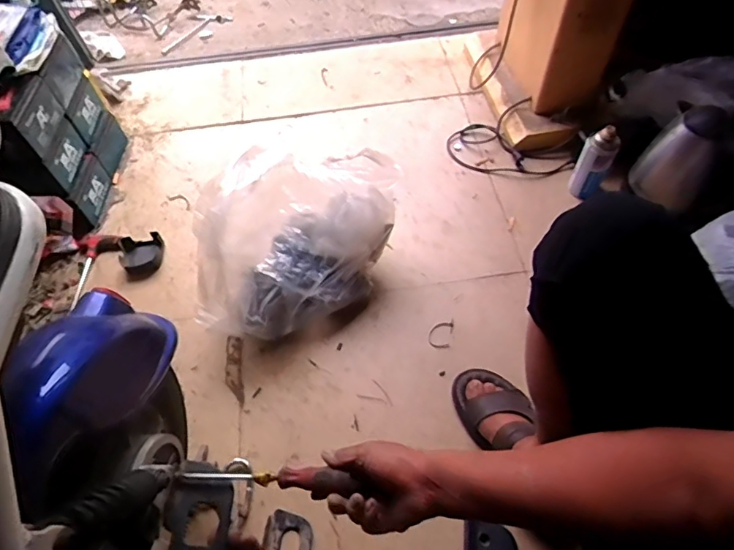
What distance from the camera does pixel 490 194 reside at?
44.08 inches

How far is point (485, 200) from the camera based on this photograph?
110.8 centimetres

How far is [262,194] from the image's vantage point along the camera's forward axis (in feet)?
3.05

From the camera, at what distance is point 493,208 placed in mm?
1104

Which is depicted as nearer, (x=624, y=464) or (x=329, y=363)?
(x=624, y=464)

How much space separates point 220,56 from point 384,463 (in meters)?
1.33

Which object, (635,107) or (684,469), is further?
(635,107)

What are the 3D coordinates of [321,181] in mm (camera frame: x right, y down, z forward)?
(-83, -169, 882)

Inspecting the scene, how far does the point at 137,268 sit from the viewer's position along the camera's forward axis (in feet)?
3.42

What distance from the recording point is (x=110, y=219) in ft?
3.73

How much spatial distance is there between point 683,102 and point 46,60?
131.4 cm

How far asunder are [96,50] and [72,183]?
68.0 cm

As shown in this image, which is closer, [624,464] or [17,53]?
[624,464]

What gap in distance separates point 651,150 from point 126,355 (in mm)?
1057

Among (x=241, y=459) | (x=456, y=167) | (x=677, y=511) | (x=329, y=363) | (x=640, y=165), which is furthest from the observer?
(x=456, y=167)

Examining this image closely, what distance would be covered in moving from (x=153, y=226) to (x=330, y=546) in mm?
765

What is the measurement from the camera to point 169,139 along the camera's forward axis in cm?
127.6

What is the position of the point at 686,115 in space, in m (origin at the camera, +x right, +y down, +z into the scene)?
(0.626, -0.313, 0.955)

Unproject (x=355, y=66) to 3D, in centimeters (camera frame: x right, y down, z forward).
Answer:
(-3.2, -58.9, 138.0)

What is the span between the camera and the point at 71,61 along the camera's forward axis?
109.5cm

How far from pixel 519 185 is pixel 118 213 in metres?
0.94

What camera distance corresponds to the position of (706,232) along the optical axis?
0.69 m

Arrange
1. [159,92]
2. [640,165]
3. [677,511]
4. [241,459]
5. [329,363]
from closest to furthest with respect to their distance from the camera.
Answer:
[677,511] → [241,459] → [329,363] → [640,165] → [159,92]
